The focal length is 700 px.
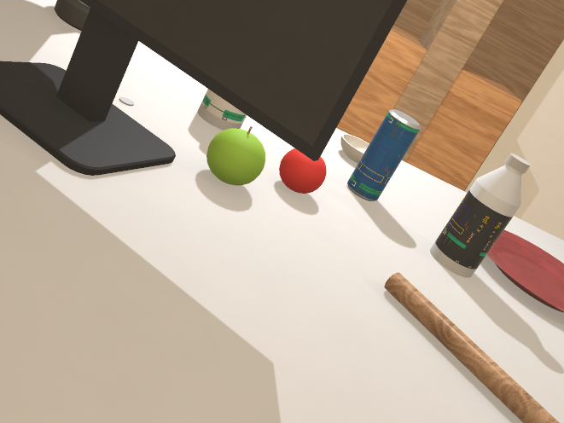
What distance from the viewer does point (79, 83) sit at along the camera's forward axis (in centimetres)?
78.4

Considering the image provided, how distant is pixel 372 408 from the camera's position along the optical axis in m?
0.584

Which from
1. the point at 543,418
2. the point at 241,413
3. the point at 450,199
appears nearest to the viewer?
the point at 241,413

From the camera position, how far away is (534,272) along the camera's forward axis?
1.118 meters

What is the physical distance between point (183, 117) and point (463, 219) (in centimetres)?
41.0

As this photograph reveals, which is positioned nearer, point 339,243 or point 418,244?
point 339,243

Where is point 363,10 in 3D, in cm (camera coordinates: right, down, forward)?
(7.3, -17.8, 61.5)

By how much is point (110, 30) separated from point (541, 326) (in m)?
0.664

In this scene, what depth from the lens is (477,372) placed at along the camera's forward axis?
0.708m

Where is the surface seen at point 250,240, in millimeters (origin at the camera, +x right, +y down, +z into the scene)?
(-33, 31, 745)

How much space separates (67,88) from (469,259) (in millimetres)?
557

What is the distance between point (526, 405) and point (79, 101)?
0.569 m

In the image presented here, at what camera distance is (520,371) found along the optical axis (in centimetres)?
78.3

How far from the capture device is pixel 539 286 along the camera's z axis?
1069 millimetres

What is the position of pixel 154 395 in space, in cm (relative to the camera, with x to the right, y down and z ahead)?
(-8.6, 12.4, 47.8)

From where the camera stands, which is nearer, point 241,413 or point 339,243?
point 241,413

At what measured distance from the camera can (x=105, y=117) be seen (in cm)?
80.4

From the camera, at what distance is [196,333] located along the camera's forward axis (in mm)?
561

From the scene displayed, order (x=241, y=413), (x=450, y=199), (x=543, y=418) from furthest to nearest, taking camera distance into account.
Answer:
1. (x=450, y=199)
2. (x=543, y=418)
3. (x=241, y=413)

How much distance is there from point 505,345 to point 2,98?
627 mm

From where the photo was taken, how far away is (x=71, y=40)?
102.9cm

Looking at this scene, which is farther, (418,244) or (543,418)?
(418,244)

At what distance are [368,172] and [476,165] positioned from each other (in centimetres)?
141.6
